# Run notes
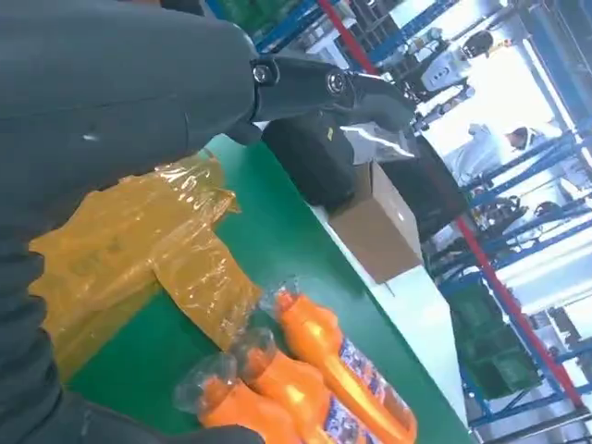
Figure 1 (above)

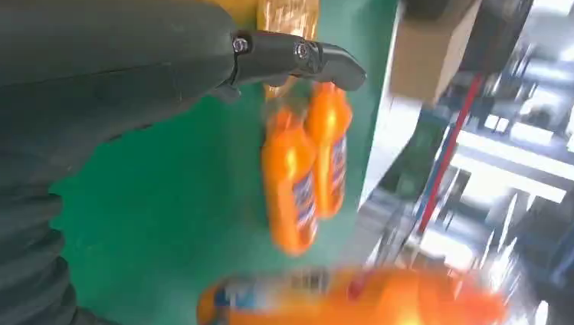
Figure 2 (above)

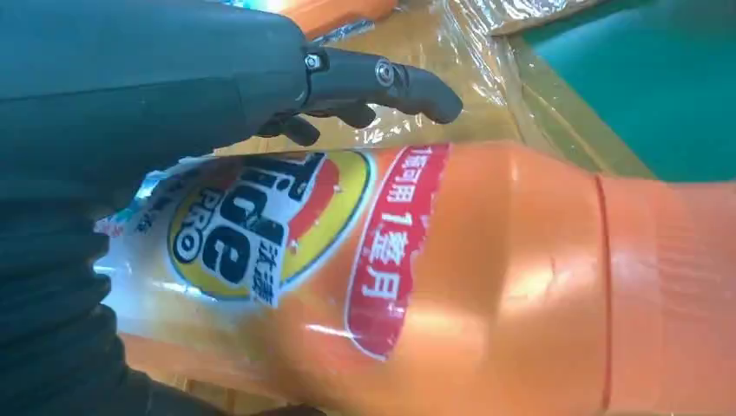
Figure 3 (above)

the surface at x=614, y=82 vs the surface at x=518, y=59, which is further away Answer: the surface at x=518, y=59
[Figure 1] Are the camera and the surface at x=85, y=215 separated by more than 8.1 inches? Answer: yes
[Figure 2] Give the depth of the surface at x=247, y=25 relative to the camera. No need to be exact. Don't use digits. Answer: fifteen inches
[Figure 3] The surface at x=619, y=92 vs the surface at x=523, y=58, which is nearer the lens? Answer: the surface at x=619, y=92
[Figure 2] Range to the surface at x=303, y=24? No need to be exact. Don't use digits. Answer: eighteen inches
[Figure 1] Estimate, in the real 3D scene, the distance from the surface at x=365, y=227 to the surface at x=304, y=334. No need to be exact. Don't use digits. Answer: seventeen inches
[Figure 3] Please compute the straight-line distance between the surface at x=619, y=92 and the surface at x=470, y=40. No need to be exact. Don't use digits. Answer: five inches
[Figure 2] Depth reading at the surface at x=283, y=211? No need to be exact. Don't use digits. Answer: twenty inches
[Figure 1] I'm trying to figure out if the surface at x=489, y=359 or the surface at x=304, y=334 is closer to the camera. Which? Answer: the surface at x=304, y=334
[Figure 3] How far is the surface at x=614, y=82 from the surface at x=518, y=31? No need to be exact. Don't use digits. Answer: four inches
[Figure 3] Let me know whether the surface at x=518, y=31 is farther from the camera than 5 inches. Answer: yes
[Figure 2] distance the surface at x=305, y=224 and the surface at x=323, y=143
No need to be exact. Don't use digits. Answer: five inches
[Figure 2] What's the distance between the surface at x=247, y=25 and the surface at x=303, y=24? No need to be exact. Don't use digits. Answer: four inches
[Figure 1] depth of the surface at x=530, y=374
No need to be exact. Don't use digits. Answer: ninety-nine inches
